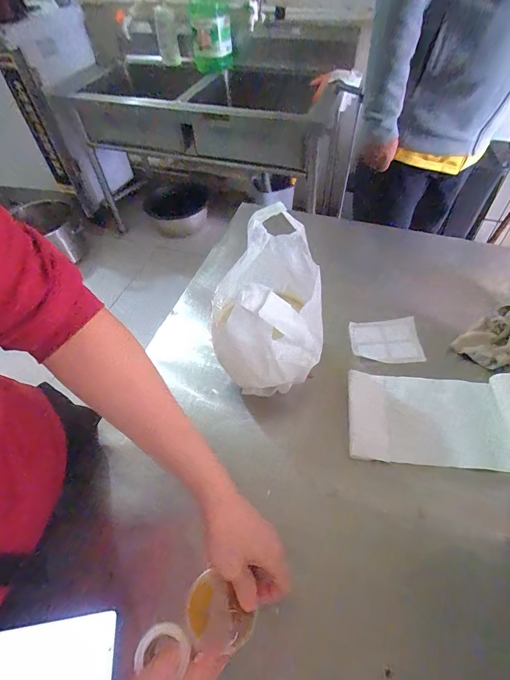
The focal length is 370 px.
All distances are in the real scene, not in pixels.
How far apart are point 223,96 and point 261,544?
5.779 feet

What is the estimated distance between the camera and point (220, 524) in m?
0.360

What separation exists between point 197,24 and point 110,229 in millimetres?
1050

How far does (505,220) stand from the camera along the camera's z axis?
171.6 cm

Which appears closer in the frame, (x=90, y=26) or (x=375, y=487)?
(x=375, y=487)

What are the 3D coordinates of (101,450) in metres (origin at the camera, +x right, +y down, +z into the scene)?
(-0.233, 0.167, 0.555)

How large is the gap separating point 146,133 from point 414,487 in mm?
1604

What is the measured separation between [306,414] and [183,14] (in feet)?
5.118

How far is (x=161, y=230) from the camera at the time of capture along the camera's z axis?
2.027m

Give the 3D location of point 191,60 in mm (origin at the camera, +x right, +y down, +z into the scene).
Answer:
(-257, -1126, 1474)

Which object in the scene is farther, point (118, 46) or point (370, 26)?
point (118, 46)

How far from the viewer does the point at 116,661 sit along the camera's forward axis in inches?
15.56

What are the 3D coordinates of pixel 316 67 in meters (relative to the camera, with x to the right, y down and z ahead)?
(0.240, -1.060, 1.421)

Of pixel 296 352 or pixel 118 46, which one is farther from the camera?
pixel 118 46

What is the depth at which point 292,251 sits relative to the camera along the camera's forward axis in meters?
0.550

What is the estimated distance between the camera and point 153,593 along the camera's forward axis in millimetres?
443

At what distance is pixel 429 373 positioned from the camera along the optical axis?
614 mm

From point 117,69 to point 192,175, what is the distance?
521 millimetres

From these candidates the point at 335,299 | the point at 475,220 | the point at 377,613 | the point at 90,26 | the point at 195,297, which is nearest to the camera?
the point at 377,613

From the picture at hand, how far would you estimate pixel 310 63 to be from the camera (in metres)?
1.433

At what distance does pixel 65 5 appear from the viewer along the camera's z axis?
4.569 feet

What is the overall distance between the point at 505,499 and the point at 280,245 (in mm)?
471

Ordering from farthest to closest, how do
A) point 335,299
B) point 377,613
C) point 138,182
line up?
1. point 138,182
2. point 335,299
3. point 377,613
